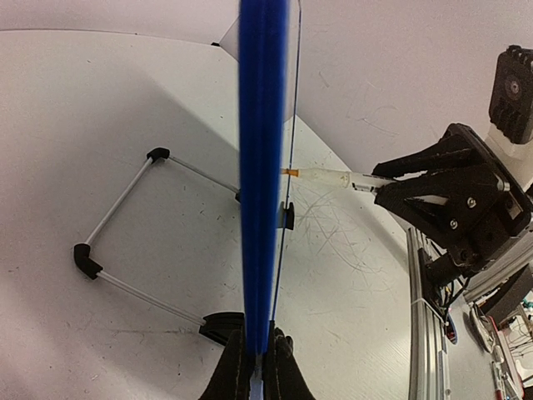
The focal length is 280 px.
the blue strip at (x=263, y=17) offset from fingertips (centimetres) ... right by 0.0, up by 9.4, back by 2.6
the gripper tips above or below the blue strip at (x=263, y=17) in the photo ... below
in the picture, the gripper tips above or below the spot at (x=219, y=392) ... above
